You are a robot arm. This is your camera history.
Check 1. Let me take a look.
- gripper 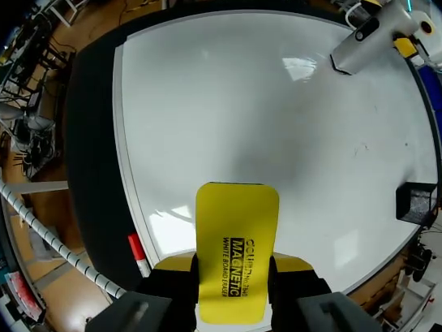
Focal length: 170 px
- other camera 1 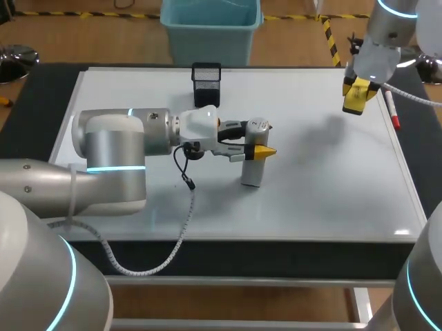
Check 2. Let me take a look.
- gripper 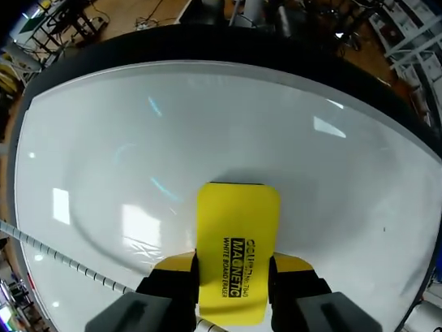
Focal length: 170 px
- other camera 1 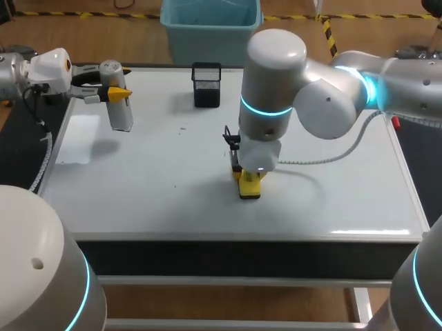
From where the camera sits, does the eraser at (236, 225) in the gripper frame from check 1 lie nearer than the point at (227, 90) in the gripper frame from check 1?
Yes.
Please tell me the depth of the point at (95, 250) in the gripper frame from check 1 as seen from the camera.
7.8 inches.
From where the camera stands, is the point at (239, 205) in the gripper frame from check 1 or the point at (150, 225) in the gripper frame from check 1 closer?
The point at (239, 205) in the gripper frame from check 1 is in front.
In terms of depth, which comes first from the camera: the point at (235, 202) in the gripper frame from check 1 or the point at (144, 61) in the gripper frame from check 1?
The point at (235, 202) in the gripper frame from check 1 is in front.
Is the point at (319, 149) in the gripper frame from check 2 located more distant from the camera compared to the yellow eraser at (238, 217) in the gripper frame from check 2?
Yes.
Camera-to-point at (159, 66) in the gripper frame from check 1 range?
About 8.5 inches.
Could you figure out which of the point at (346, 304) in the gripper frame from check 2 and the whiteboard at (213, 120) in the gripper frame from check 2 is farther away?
the whiteboard at (213, 120) in the gripper frame from check 2
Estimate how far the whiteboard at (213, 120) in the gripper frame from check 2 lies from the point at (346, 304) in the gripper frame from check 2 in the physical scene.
I'd say 5.5 inches.
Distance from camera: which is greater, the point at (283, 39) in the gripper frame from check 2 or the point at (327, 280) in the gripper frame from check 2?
The point at (283, 39) in the gripper frame from check 2 is further.
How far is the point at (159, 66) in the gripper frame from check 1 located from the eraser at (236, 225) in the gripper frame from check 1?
About 9.7 inches, straight-line.
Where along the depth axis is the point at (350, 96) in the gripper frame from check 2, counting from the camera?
5.2 inches from the camera.
